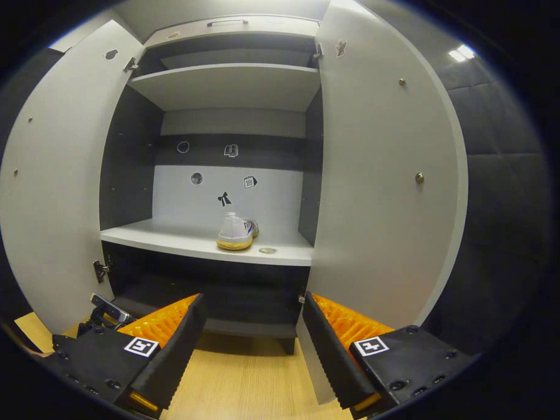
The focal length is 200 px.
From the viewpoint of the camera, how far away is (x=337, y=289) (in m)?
0.232

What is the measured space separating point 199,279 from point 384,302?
0.524 m

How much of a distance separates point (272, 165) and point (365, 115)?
43.2cm

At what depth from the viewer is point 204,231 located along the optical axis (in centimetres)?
51.3

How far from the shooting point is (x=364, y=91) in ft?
0.585

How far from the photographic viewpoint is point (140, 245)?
332 millimetres

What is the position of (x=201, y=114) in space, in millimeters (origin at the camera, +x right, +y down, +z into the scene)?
(-251, -366, 552)

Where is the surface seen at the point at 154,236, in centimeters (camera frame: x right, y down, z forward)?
(-29.0, 6.9, 38.7)

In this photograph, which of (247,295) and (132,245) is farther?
(247,295)

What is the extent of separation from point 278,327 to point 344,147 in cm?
40.1

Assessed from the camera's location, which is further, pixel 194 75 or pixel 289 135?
pixel 289 135

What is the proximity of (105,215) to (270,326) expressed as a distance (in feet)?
1.581

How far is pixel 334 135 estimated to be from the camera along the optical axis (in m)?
0.285

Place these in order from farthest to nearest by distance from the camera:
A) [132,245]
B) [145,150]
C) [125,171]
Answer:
[145,150]
[125,171]
[132,245]

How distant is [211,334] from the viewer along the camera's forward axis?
1.302 ft

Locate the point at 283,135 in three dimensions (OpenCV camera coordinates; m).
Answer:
(0.017, -0.268, 0.589)

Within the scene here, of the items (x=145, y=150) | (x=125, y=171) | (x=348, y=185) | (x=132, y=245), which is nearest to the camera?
(x=348, y=185)

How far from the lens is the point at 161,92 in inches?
15.23

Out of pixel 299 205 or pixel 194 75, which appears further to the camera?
pixel 299 205

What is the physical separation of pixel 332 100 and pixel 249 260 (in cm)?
36.0

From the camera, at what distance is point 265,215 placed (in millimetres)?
619

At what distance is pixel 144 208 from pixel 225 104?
0.459 meters

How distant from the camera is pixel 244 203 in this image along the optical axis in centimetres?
60.8
